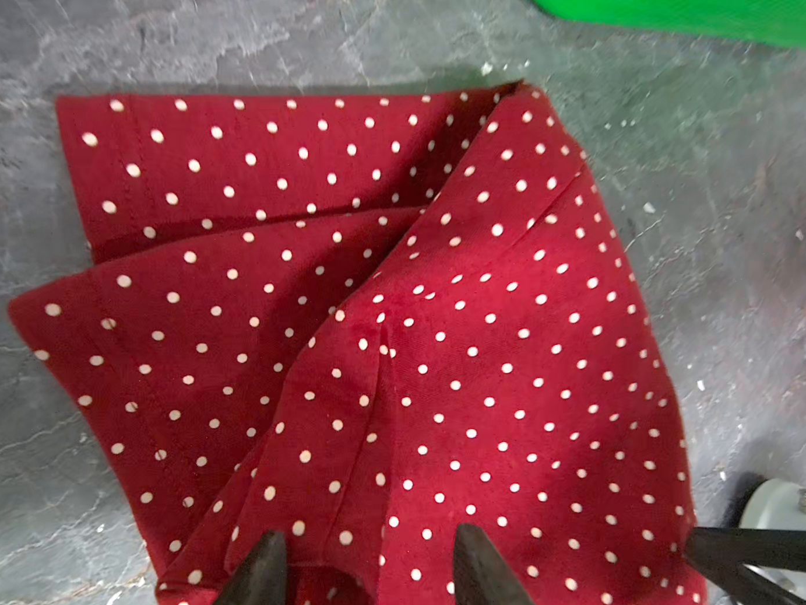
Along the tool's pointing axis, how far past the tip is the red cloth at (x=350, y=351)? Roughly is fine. 4 centimeters
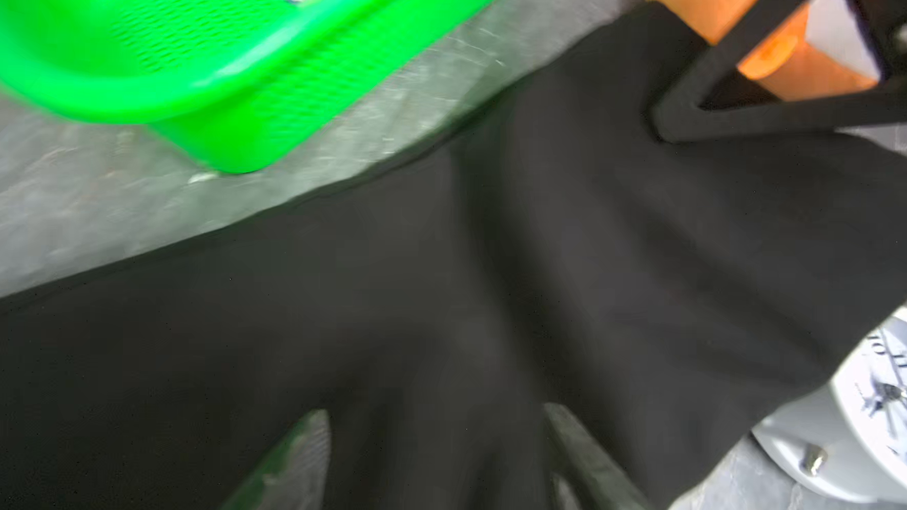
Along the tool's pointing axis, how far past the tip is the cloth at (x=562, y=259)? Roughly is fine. 7 centimeters
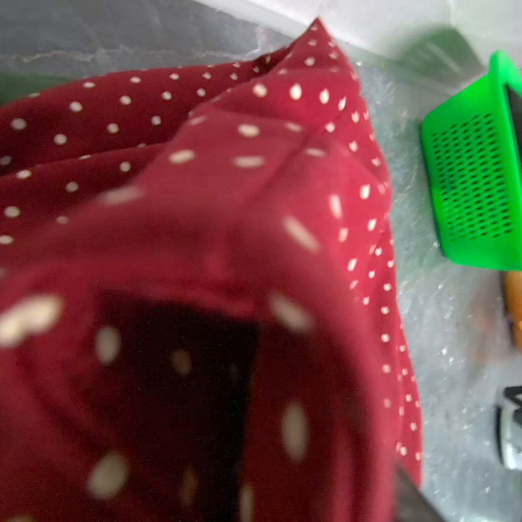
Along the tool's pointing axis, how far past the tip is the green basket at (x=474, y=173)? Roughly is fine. 28 centimeters
